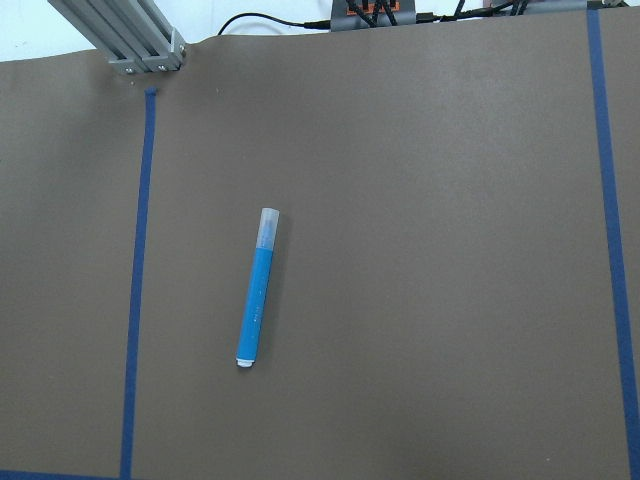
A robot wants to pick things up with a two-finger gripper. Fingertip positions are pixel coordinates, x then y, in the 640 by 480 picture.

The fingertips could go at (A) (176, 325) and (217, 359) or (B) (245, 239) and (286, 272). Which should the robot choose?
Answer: B

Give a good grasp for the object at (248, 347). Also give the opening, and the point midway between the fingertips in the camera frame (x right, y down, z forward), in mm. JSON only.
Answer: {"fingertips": [[239, 283], [280, 289]], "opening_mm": 36, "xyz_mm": [-52, 41, 395]}

